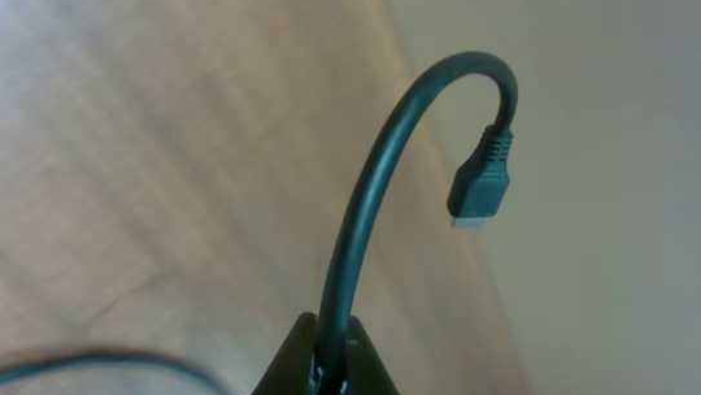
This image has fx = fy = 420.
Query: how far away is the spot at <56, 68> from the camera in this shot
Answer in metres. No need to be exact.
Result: 0.19
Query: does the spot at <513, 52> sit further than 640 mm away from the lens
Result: nope
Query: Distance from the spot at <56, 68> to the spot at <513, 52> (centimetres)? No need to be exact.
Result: 31
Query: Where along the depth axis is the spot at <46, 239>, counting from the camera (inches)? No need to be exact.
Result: 8
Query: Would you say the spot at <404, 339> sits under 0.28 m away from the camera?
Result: nope
